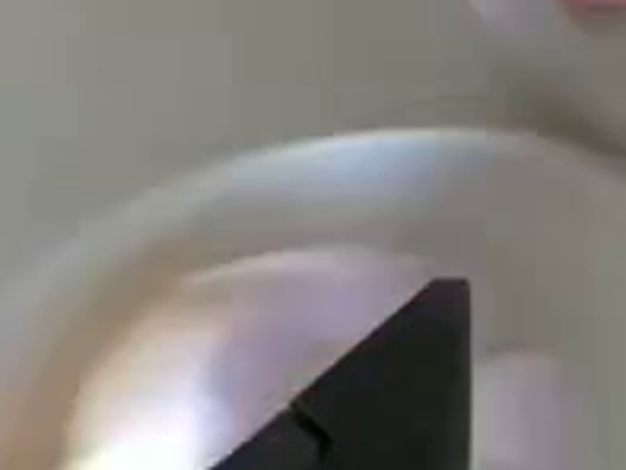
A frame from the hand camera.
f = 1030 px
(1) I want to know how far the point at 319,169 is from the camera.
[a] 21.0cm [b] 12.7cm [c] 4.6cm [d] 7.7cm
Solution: a
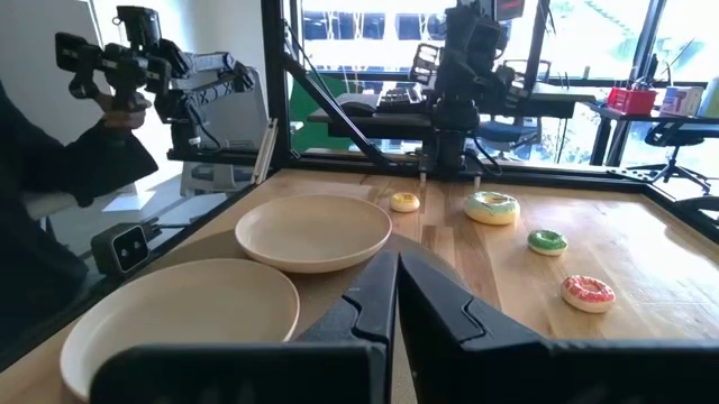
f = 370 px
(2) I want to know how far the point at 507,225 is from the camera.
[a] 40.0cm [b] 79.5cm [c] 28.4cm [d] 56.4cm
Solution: d
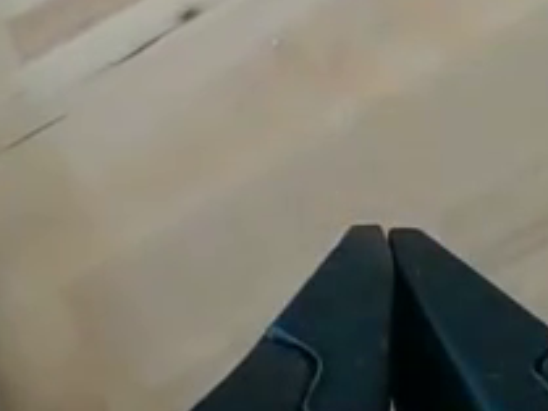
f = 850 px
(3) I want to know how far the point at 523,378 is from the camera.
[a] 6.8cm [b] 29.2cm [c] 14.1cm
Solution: a
